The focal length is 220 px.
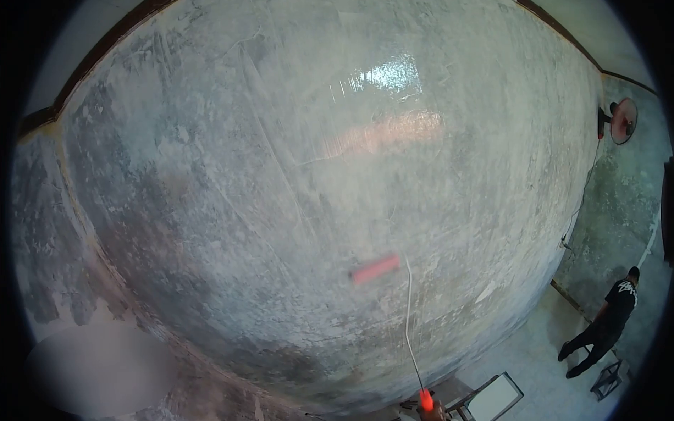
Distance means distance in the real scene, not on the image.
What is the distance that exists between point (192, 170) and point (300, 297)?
341mm

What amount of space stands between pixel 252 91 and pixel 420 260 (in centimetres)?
49.9

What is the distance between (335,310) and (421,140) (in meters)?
0.434

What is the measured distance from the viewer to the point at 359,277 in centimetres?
47.0

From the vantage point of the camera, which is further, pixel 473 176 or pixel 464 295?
pixel 464 295

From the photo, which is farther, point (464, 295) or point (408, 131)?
point (464, 295)

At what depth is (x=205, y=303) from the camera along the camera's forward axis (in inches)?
15.91

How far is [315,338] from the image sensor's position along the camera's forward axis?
54.4 cm

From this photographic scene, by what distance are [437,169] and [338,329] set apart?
1.592ft

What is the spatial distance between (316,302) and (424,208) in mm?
320

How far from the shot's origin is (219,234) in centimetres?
35.0

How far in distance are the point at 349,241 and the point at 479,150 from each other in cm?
35.3

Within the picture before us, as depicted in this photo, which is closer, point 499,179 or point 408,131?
point 408,131

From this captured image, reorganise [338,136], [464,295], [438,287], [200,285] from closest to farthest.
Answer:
[338,136]
[200,285]
[438,287]
[464,295]

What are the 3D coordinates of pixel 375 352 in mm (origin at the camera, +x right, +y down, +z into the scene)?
(140, 530, 677)

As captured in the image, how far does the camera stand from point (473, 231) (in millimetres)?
505

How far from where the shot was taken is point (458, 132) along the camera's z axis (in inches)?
14.60

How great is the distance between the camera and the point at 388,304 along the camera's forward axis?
0.546 meters

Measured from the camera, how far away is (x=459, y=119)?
35.9cm

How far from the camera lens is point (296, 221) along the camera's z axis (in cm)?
37.7

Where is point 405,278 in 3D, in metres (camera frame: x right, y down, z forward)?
(0.173, 0.173, 0.517)

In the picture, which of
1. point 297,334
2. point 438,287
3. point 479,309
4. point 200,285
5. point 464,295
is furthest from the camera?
point 479,309

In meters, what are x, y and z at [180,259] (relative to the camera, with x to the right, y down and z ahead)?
(-0.315, 0.098, 0.347)
